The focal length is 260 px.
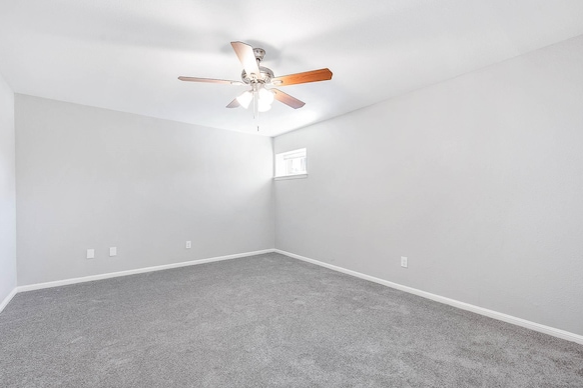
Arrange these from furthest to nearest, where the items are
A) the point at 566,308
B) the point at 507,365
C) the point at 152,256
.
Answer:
the point at 152,256 → the point at 566,308 → the point at 507,365

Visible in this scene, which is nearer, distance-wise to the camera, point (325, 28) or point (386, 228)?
point (325, 28)

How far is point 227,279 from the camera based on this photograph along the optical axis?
11.2 feet

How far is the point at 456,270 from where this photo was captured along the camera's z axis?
2660 mm

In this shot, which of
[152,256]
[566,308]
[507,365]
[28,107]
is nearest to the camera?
[507,365]

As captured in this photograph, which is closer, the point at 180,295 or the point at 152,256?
the point at 180,295

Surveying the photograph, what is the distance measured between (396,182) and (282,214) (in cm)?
230

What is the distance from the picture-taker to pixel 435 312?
98.3 inches

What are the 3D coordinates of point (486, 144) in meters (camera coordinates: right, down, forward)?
(1.77, -0.45, 2.48)

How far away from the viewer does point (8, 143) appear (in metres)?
2.69

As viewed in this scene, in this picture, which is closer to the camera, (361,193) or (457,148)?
(457,148)

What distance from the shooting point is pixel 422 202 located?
9.64 ft

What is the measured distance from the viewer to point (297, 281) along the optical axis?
3346 mm

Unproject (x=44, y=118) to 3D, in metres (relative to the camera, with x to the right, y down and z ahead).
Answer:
(-2.96, -0.90, 3.05)

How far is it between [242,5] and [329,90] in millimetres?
1477

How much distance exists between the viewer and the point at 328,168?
13.2 feet

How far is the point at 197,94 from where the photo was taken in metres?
2.99

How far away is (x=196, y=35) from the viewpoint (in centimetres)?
191

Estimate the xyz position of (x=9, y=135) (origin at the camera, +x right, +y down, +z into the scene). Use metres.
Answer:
(-3.05, -0.63, 2.74)

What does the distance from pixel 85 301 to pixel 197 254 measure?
5.51 ft

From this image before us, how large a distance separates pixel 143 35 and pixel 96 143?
215 cm

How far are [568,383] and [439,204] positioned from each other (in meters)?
1.58

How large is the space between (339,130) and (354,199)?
1.03 meters
